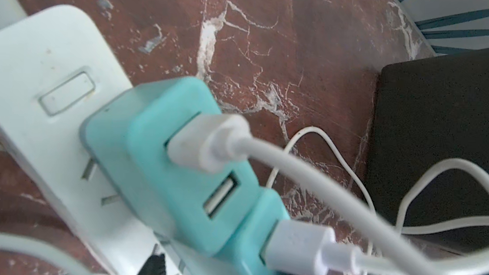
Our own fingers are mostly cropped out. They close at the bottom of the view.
For the TCP to aim directly at the white power strip at pixel [41, 72], the required in-plane correction is 5.6 cm left and 5.2 cm up.
In the plane normal to the approach direction, the tool must move to align with the plug at pixel [193, 205] by 0.8 cm left and 3.1 cm up.
Along where the gripper points, the separation between its tips and the white power strip at pixel [41, 72] is 2.4 cm.
